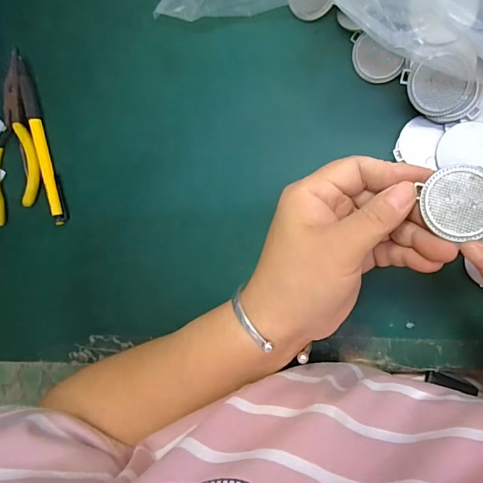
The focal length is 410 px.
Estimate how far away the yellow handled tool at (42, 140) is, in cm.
34.3
